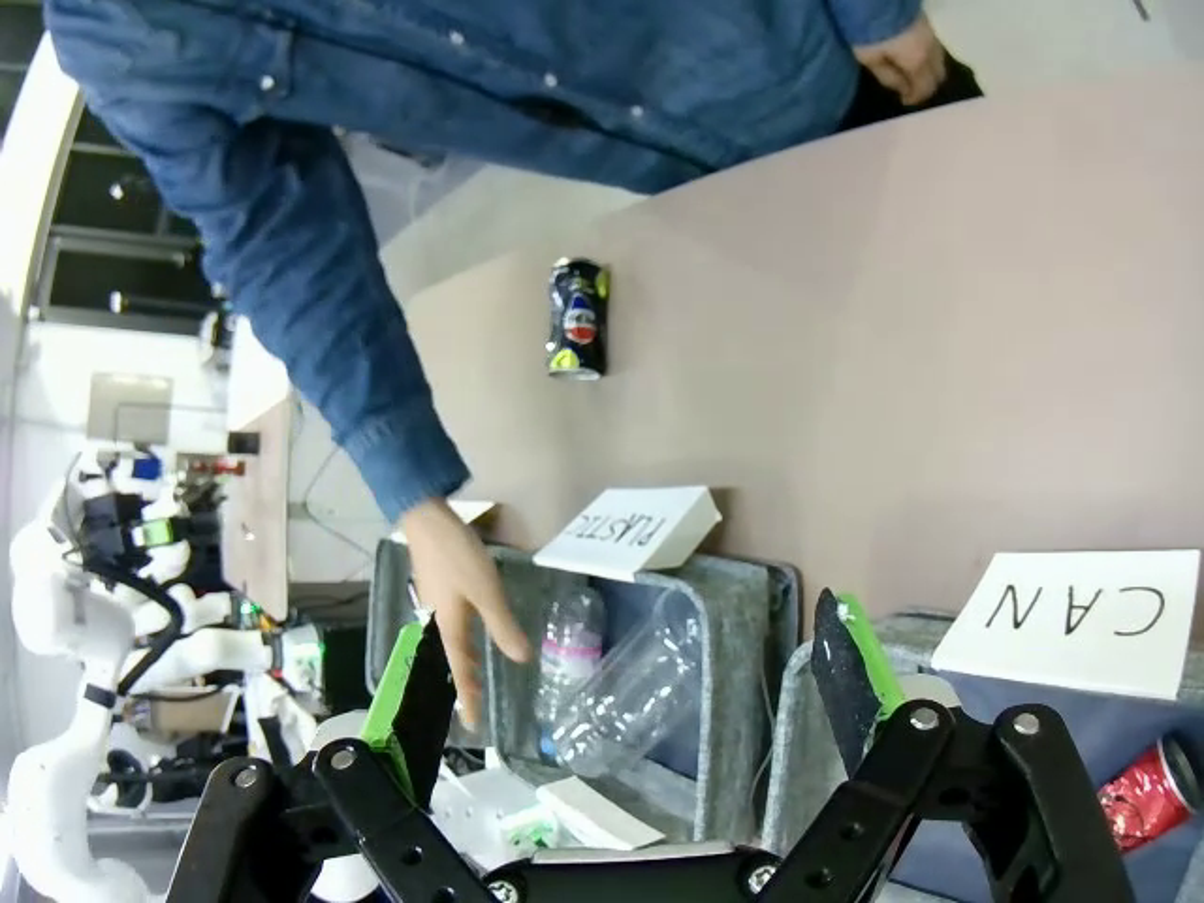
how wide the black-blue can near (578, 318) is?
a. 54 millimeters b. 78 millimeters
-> a.
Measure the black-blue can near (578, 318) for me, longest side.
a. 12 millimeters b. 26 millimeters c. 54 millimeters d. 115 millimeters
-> d.
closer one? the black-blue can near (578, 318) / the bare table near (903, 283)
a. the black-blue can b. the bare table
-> b.
